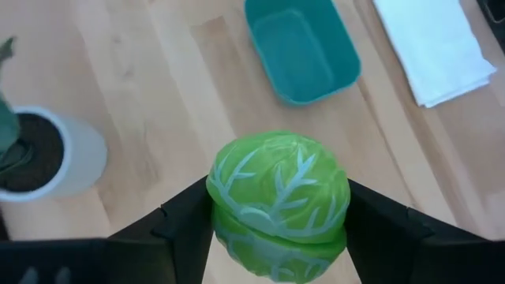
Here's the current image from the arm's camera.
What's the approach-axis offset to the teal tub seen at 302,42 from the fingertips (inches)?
Approximately 11.4 in.
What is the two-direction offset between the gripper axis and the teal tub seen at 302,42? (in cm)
Go 5.6 cm right and 6.9 cm up.
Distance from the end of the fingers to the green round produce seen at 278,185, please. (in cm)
That's about 3.3 cm.
